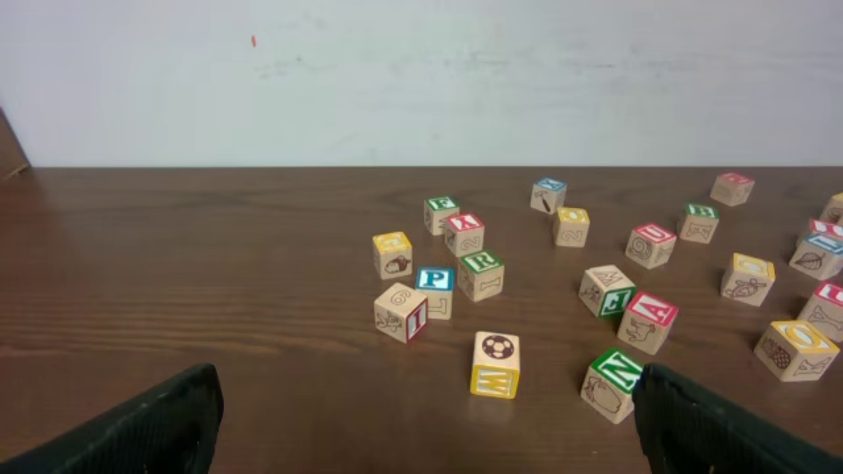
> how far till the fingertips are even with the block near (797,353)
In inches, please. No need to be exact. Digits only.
6
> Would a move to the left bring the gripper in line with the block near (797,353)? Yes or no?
no
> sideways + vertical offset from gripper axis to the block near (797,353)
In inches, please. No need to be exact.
10 right, 5 down
